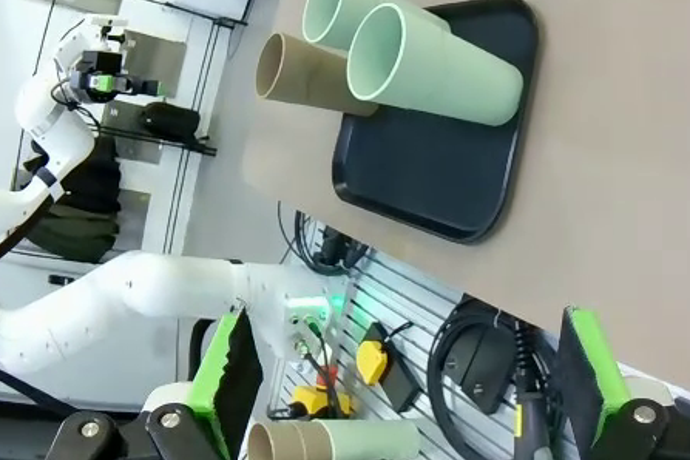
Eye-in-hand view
<question>Which would a lidar pulse from the camera bounce back from sooner: the mint cup at pixel (409, 65) or the tan cup at pixel (300, 73)?</question>
<answer>the mint cup</answer>
<question>If the tan cup at pixel (300, 73) drifted to the right in the image and the mint cup at pixel (409, 65) didn't move, would the two get closer horizontally?</question>
<answer>yes</answer>
<question>To get the mint cup at pixel (409, 65) sliding toward the tan cup at pixel (300, 73), which side of it do I hit, right or left, camera view?</question>
<answer>right</answer>
<question>Compared with the tan cup at pixel (300, 73), does the mint cup at pixel (409, 65) need the focus ring turned more toward minimum focus?</question>
<answer>yes</answer>
